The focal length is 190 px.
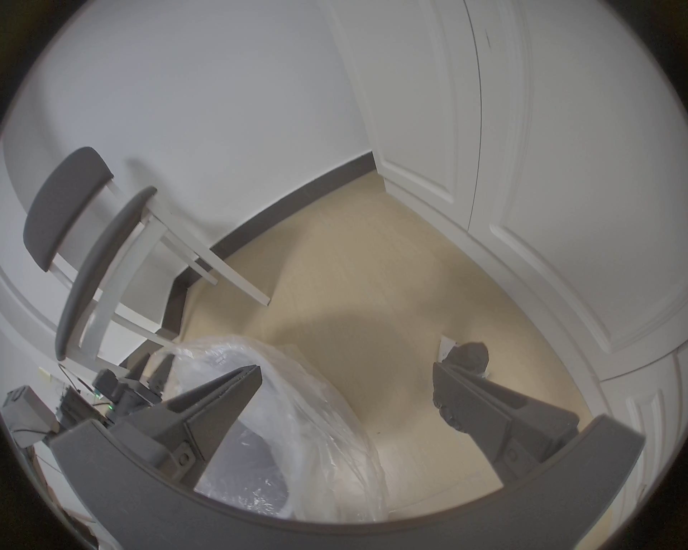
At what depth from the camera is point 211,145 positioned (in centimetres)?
48.0

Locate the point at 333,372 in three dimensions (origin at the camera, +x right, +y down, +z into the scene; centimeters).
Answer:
(-2.2, 20.9, 37.9)

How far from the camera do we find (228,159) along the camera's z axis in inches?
21.32

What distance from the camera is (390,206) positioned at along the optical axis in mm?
620

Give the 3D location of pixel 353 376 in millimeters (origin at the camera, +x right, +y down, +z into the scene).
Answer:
(21, 210, 361)

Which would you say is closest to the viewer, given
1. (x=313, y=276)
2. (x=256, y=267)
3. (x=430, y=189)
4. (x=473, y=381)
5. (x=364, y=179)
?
(x=473, y=381)

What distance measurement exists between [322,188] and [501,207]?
69.6 centimetres

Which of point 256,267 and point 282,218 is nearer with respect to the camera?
point 256,267

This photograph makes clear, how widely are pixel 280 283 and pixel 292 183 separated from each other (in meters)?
0.43

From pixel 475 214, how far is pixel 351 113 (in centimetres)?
62.6

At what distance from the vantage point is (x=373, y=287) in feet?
1.52

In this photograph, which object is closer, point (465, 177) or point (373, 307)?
point (465, 177)

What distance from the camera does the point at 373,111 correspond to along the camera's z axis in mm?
387

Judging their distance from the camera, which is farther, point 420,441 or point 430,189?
point 430,189

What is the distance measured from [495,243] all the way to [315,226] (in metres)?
0.58

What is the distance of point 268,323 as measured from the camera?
510mm

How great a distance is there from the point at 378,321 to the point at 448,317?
6.11 inches

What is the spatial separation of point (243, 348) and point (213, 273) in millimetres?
792

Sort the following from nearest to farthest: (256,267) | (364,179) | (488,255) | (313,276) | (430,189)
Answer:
1. (488,255)
2. (430,189)
3. (313,276)
4. (256,267)
5. (364,179)

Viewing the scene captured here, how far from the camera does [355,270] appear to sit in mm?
514

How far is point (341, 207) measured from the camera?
0.71 metres

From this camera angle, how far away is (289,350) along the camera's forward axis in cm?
44.0

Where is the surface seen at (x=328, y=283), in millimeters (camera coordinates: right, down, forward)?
(-44, 21, 518)
